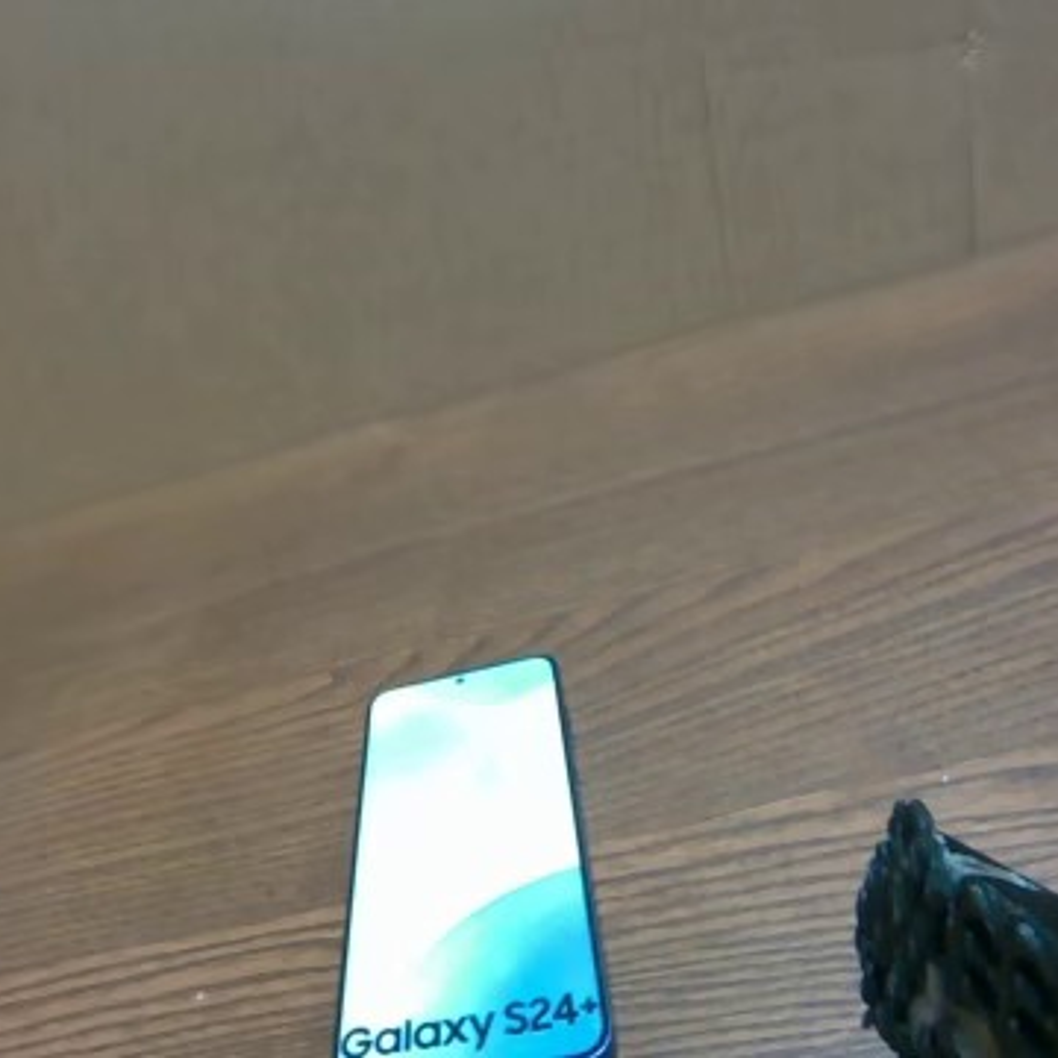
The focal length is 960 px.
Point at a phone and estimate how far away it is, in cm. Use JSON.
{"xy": [471, 980], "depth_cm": 25.8}
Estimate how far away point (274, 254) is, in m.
0.58
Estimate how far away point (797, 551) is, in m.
0.39
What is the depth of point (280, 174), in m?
0.56
